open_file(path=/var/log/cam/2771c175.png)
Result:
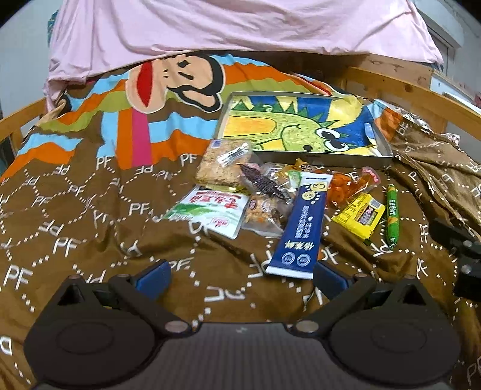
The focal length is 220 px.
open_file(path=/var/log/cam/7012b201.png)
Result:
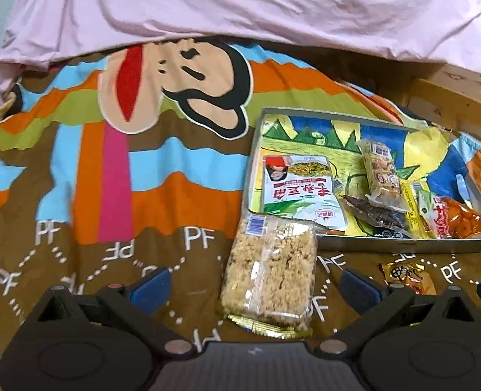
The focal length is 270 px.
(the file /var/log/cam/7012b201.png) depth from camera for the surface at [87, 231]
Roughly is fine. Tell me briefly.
About 26 centimetres from the camera.
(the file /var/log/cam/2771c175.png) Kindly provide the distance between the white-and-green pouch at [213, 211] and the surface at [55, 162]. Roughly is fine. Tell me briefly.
Around 34 centimetres, point to point.
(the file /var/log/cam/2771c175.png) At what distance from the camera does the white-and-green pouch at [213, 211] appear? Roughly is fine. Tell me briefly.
Estimated at 28 centimetres.
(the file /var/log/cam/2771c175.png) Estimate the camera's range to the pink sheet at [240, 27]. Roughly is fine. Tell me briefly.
Maybe 54 centimetres.
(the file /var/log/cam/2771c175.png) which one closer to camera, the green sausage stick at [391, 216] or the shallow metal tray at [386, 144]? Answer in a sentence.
I'd say the green sausage stick.
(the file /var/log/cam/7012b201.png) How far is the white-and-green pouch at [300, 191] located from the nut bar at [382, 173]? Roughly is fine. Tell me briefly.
11 centimetres
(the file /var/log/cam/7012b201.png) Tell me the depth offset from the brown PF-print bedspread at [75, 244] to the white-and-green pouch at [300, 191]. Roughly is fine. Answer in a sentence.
The gap is 8 centimetres.
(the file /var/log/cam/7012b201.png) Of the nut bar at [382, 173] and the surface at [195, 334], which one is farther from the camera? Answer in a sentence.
The nut bar at [382, 173] is further.
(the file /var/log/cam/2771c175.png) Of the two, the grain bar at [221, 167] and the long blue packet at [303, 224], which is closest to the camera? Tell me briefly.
the long blue packet
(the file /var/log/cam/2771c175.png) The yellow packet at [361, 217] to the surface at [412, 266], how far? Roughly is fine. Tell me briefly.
approx 10 centimetres
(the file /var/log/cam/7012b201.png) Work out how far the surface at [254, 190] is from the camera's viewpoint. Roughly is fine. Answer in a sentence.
I'd estimate 34 centimetres.
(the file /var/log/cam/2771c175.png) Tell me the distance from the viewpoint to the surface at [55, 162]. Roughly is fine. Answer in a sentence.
It's about 31 centimetres away.
